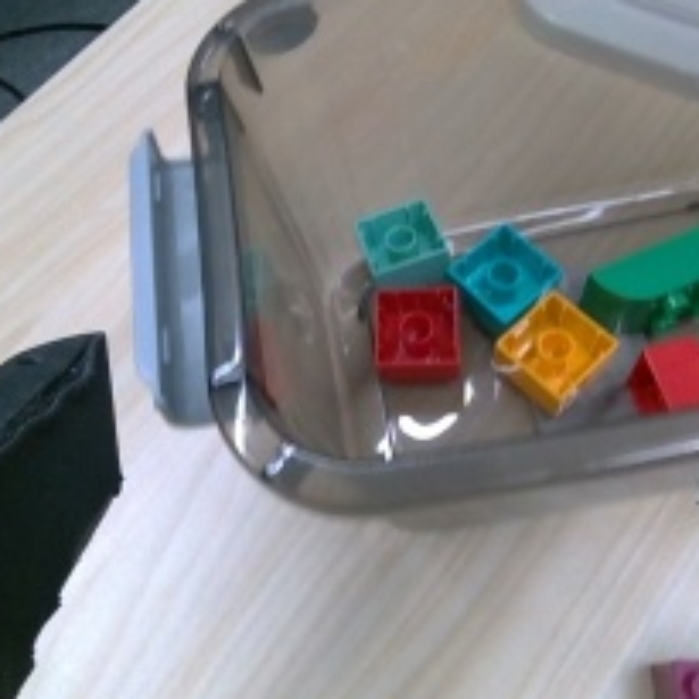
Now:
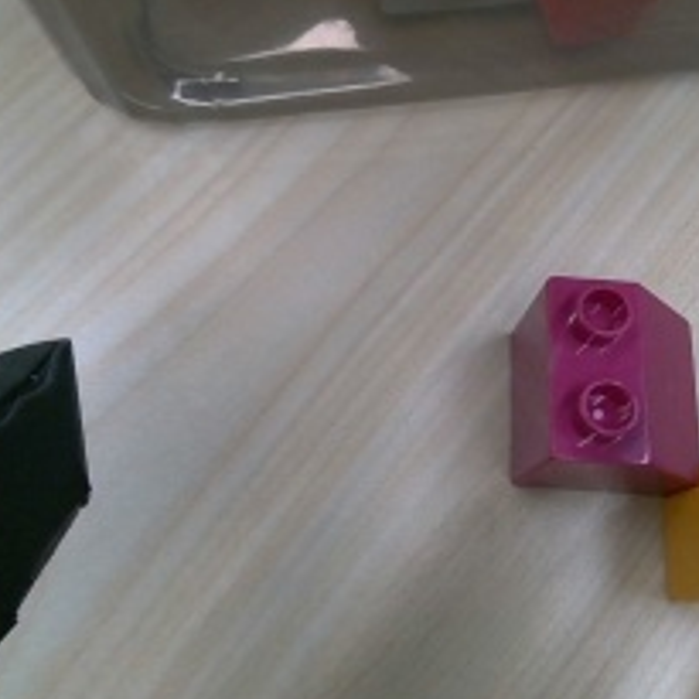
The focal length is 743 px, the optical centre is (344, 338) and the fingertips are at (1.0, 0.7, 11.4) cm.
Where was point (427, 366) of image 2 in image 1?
[603, 684]
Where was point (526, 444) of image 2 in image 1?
out of view
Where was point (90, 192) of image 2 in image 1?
[375, 575]
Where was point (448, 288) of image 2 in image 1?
[607, 631]
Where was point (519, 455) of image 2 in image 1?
out of view
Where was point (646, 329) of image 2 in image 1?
out of view
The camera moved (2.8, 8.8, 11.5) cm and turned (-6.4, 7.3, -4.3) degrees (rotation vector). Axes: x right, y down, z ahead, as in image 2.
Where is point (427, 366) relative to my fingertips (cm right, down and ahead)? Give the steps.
Same point in image 1: (603, 684)
Lens distortion: small
Corrected for the turn = (603, 684) rotated by (6.4, -7.3, 4.3) degrees = (471, 592)
Shift in y = 592 - 366 = 226 px
Pixels from centre = 592 - 338 = 254 px
Depth = (focal length * move down - pixels from centre * move ahead) / shift = (743 * 8.8 - 254 * 11.5) / 226 = (6538.4 - 2921) / 226 = 3617.4 / 226 = 16.0 cm
Right of the camera = (x - centre x) * depth / focal length = (427 - 344) * 16.0 / 743 = 1.8 cm
Down from the camera = (y - centre y) * depth / focal length = (366 - 338) * 16.0 / 743 = 0.6 cm
From the fingertips = (right, down, depth) - fingertips = (1.8, 0.6, 16.0) - (1.0, 0.7, 11.4) = (0.8, -0.1, 4.6) cm
Between the fingers? no
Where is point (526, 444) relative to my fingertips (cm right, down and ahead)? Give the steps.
Same point in image 1: out of view, so can't triangulate
Depth by eye ~ 13.2 cm
Right of the camera = (x - centre x) * depth / focal length = (526 - 344) * 13.2 / 743 = 3.2 cm
Down from the camera = (y - centre y) * depth / focal length = (444 - 338) * 13.2 / 743 = 1.9 cm
From the fingertips = (right, down, depth) - fingertips = (3.2, 1.9, 13.2) - (1.0, 0.7, 11.4) = (2.2, 1.2, 1.8) cm
Between the fingers? maybe
